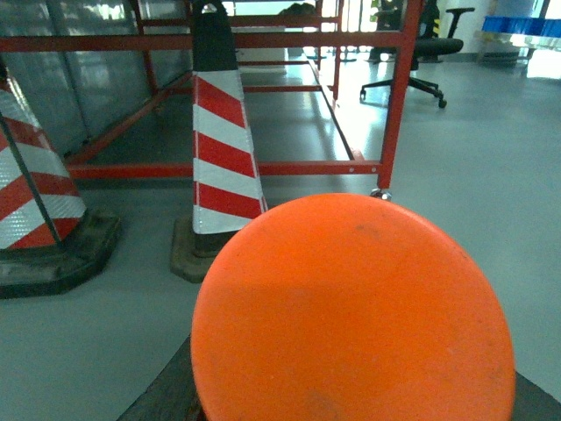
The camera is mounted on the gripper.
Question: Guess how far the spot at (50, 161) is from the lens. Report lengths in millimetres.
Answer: 940 millimetres

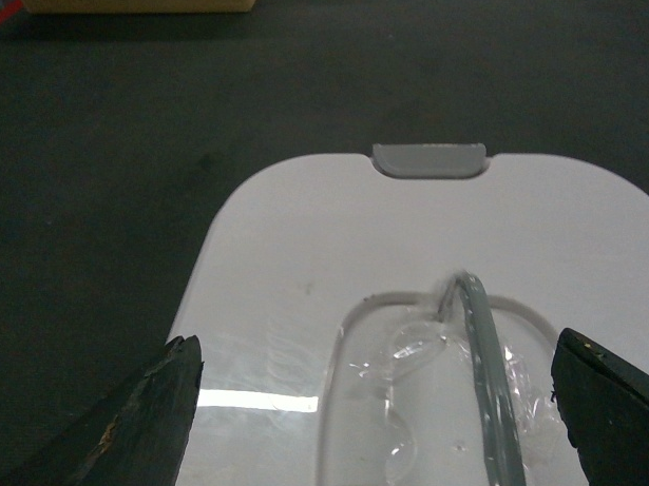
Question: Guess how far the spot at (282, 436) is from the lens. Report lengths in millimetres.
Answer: 155 millimetres

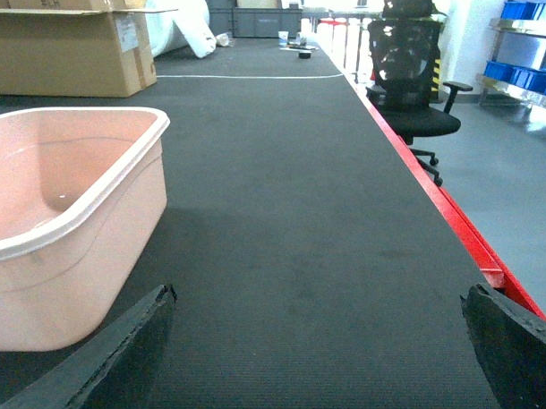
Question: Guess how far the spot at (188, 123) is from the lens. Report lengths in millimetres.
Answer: 960 millimetres

